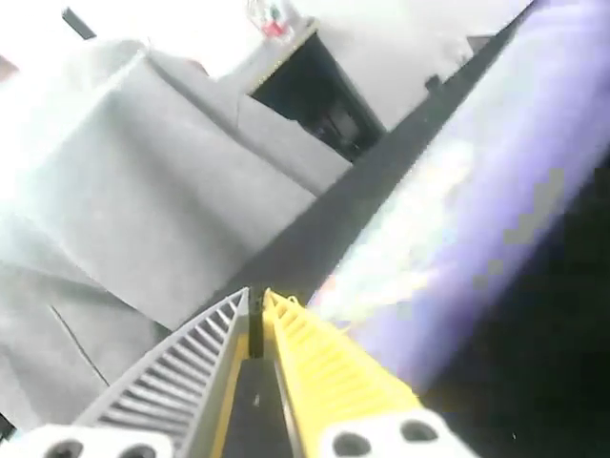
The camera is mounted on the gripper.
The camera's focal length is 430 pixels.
Range to pixel x=217, y=33?
=> about 1.71 meters
What's the length of the vector from pixel x=365, y=382 to pixel x=424, y=15?
=> about 1.56 meters
Is the distance from the camera to pixel x=534, y=395 greater than the distance to pixel x=237, y=48?
=> no
Depth of pixel x=312, y=29 from the viewer?
=> about 1.49 meters
Tell me how far into the scene pixel x=365, y=382 sits, measured from the camera.
=> about 0.09 meters
Where along the depth axis is pixel x=424, y=15, counting from the camera?
=> about 1.41 meters
how far away is pixel x=534, y=433 from the camera in this shot
=> about 0.18 meters
